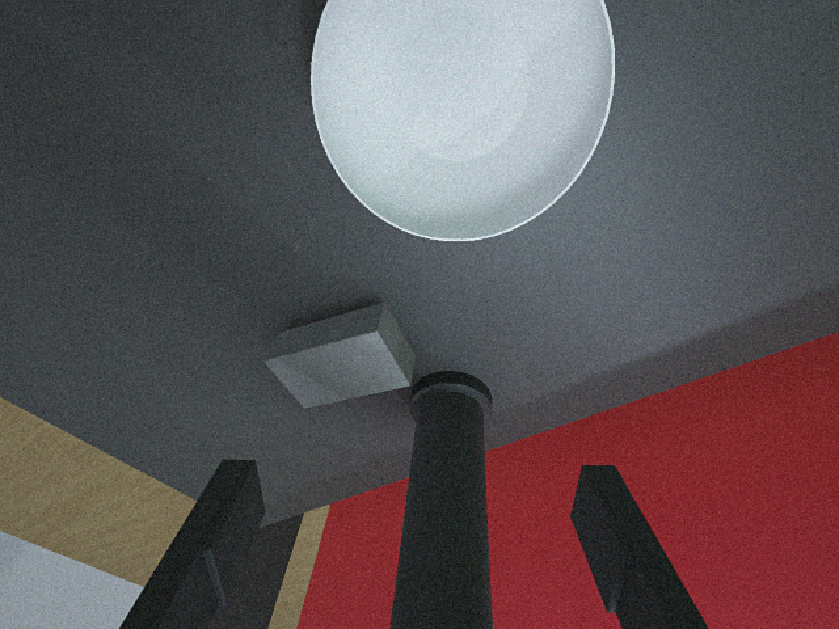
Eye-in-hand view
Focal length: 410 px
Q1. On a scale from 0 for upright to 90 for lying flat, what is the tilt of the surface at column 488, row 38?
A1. 90°

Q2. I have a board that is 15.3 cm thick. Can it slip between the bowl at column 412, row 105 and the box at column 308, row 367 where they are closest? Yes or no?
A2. no

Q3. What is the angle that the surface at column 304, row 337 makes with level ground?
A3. 90°

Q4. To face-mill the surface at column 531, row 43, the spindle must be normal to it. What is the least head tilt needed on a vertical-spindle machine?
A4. 33°

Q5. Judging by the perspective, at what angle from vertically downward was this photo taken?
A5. 39°

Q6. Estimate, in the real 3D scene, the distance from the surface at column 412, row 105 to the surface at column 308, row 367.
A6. 24.1 cm

